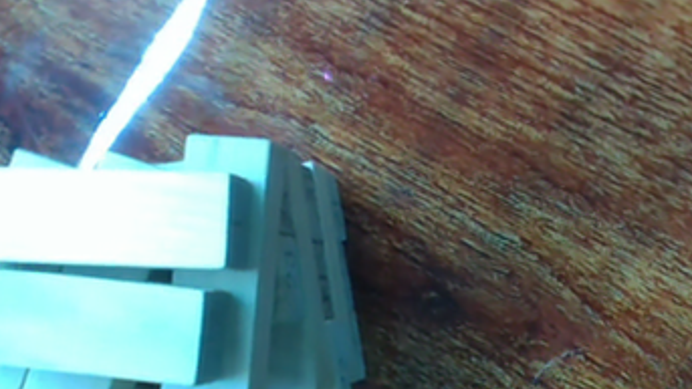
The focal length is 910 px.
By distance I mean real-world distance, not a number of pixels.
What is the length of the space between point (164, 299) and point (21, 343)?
0.042 metres

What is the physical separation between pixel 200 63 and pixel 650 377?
0.203 metres

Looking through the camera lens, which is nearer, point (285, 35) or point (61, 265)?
point (61, 265)

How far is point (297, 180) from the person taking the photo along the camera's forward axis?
286mm

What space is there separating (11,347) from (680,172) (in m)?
0.216

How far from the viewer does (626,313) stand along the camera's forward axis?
305 mm

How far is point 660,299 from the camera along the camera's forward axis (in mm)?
302

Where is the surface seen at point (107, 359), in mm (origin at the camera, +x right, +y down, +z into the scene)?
(-62, 43, 240)

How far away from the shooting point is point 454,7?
334mm

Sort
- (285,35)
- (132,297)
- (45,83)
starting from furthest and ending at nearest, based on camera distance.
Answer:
1. (45,83)
2. (285,35)
3. (132,297)

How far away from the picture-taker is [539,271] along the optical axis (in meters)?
0.314

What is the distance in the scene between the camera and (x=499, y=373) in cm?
31.4

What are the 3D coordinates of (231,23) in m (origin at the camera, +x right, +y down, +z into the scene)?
(-0.044, -0.065, 0.357)

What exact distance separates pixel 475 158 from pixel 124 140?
138 millimetres

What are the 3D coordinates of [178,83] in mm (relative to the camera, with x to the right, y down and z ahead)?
(-64, -42, 360)

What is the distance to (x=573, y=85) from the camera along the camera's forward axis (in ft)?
1.046

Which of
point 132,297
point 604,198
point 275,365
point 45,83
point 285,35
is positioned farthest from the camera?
point 45,83

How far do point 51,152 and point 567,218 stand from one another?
203 millimetres

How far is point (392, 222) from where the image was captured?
0.331 metres

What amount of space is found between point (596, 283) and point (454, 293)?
50mm

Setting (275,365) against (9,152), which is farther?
(9,152)

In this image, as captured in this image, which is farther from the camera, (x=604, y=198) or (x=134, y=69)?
(x=134, y=69)

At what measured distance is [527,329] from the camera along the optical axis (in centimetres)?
31.3
